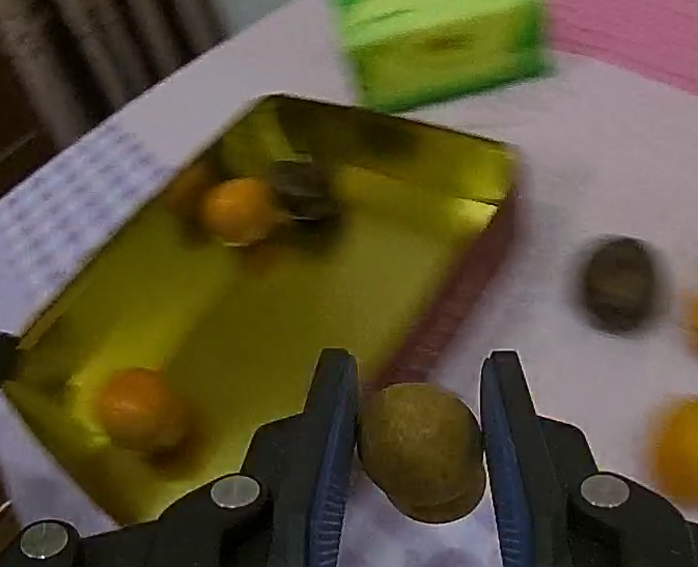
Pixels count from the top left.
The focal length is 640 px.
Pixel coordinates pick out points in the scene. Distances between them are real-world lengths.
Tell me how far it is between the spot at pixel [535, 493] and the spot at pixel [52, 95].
121.6cm.

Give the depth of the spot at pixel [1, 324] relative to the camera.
38.2cm.

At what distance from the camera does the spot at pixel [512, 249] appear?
29.4cm.

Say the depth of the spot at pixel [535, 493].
8.2cm.

